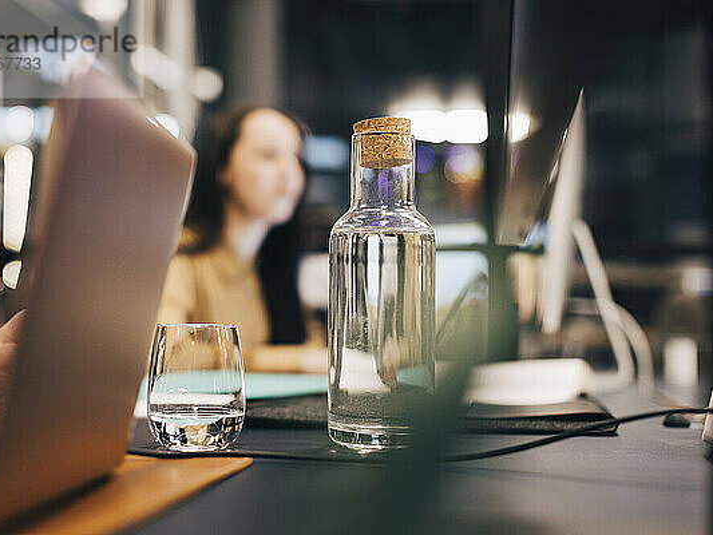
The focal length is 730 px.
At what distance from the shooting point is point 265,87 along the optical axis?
4.10 meters

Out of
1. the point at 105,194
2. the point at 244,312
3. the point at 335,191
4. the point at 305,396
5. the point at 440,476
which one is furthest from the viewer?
the point at 335,191

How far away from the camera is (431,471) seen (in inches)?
9.7

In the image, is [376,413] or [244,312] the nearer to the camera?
[376,413]

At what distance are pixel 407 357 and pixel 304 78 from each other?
17.8 ft

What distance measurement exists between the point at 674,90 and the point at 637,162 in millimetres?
1248

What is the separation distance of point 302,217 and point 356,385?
1.88 m

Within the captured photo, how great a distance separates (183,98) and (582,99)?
3.34m

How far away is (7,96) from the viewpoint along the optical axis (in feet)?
10.2

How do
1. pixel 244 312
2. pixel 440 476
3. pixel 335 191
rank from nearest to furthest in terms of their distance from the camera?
pixel 440 476 → pixel 244 312 → pixel 335 191

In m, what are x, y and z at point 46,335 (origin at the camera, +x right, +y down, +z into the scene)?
(-0.12, 0.03, 0.28)

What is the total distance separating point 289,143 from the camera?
2.20m

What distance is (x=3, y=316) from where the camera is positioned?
0.37 m

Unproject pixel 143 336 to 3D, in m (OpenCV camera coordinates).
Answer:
(-0.12, 0.04, 0.40)

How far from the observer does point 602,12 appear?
0.87 feet

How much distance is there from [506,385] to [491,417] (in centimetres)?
15

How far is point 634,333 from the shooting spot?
5.26 ft

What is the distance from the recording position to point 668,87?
4255 mm

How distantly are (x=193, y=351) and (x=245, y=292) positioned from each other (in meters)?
1.73

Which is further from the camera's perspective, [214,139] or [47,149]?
[214,139]

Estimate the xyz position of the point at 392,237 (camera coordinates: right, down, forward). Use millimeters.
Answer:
(25, -20, 497)

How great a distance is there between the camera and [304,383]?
858 mm

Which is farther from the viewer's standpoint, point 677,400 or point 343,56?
point 343,56
